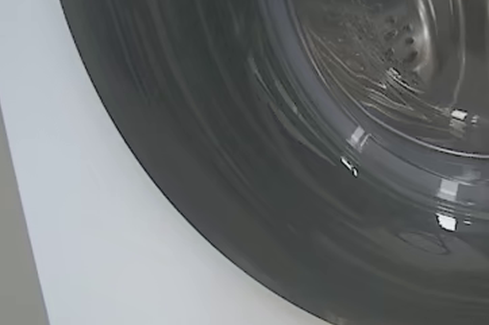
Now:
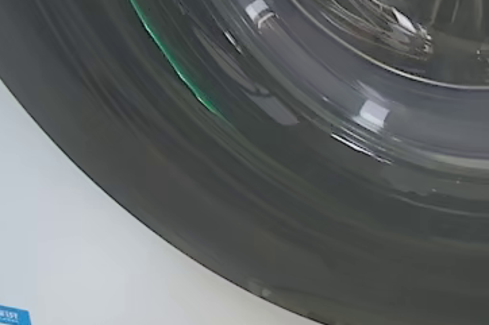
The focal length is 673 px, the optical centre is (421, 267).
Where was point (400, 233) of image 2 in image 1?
[451, 270]
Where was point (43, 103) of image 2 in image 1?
[176, 190]
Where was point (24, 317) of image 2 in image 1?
out of view
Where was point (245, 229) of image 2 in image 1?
[329, 276]
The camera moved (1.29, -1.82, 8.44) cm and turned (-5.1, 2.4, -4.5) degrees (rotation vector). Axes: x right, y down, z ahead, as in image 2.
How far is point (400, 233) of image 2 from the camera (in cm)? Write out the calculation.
Match in image 1: (451, 270)
Lens distortion: small
Corrected for the turn = (451, 270) rotated by (5.1, -2.4, 4.5) degrees = (425, 211)
Shift in x = 425 - 400 = 25 px
Pixels from centre = 425 - 421 = 4 px
Depth = (focal length · move right - pixels from centre · move ahead) / shift = (673 · 1.29 - 4 · 8.44) / 25 = (868.17 - 33.76) / 25 = 834.41 / 25 = 33.4 cm
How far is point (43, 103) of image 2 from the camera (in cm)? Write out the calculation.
Match in image 1: (176, 190)
Lens distortion: small
Corrected for the turn = (176, 190) rotated by (5.1, -2.4, 4.5) degrees = (149, 106)
Shift in x = 149 - 43 = 106 px
Pixels from centre = 149 - 421 = -272 px
Depth = (focal length · move right - pixels from centre · move ahead) / shift = (673 · 1.29 - (-272) · 8.44) / 106 = (868.17 - (-2295.68)) / 106 = 3163.85 / 106 = 29.8 cm
